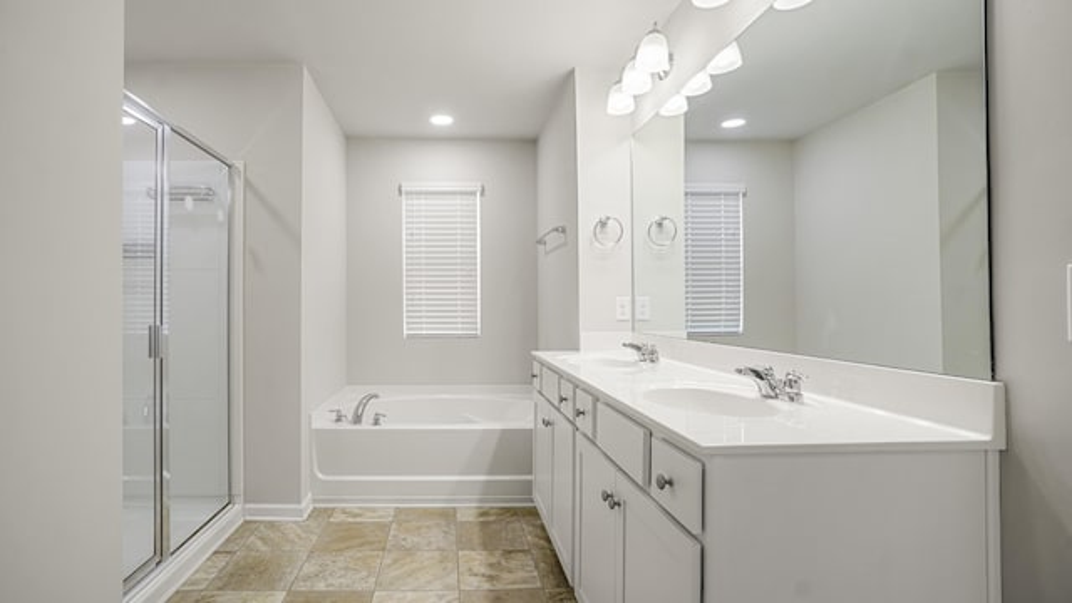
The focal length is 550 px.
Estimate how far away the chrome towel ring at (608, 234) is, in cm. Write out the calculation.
Endpoints: (608, 215), (608, 248)
Physical size ~ 18.1 cm
Apparent size = 248 - 215 = 33 px
Depth = focal length * physical size / apparent size = 550 * 18.1 / 33 = 301.7 cm
